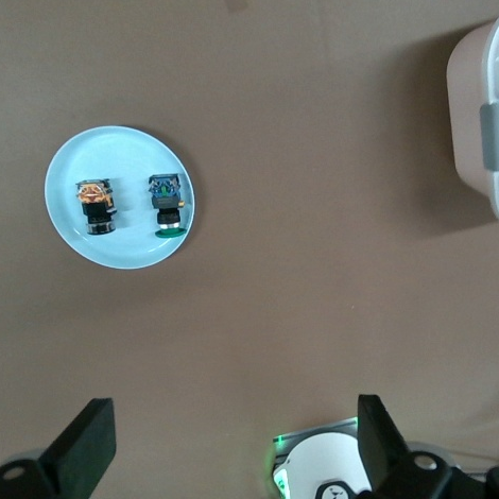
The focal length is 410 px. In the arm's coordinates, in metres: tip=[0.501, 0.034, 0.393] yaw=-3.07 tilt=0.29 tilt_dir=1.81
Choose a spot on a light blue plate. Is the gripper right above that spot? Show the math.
Light blue plate: pixel (120, 154)
Spot straight below the gripper: (240, 184)
Error right in the picture ≈ -0.147 m
Error up in the picture ≈ 0.044 m
Picture right, in the arm's axes = (cos(yaw), sin(yaw)) = (cos(-3.07), sin(-3.07)) = (-0.997, -0.072)
Picture up, in the arm's axes = (-sin(yaw), cos(yaw)) = (0.072, -0.997)
Move = error right × picture right + error up × picture up = -0.147 × (-0.997, -0.072) + 0.044 × (0.072, -0.997) = (0.150, -0.033) m
Target = tip + move = (0.501, 0.034) + (0.150, -0.033) = (0.651, 0.001) m
Length of the move = √(0.150² + (-0.033)²) = 0.154 m
Lined up (within 0.02 m)? 0.154 ≥ 0.02, so no
